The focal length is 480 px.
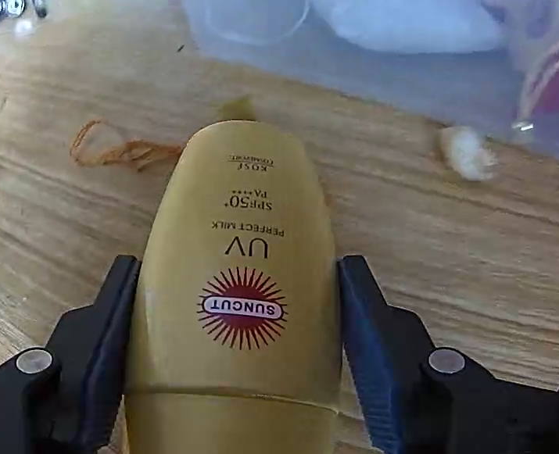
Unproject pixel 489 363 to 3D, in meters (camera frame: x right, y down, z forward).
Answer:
(0.063, 0.043, 0.131)

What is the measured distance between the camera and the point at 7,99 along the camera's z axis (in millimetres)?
246

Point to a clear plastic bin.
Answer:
[463, 23]

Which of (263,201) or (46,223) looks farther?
(46,223)

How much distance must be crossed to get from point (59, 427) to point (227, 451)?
3.2cm

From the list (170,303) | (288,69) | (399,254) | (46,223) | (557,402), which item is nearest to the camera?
(557,402)

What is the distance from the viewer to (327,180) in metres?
0.184

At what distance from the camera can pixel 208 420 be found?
0.086 m

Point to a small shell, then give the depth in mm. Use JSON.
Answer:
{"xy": [467, 151], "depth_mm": 172}

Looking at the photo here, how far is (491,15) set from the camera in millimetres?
144

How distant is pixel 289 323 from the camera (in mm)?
98

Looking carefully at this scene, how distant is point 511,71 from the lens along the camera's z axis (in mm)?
159

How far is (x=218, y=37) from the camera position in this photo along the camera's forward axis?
0.757ft

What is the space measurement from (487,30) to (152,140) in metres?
0.148

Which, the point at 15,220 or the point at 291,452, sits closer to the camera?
the point at 291,452

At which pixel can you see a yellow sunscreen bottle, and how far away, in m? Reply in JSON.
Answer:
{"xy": [236, 312], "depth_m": 0.096}

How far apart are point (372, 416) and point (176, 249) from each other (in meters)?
0.053

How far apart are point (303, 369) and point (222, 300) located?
0.072 feet

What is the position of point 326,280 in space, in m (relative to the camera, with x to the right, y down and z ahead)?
(0.011, 0.012, 0.109)

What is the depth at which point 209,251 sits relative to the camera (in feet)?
0.333
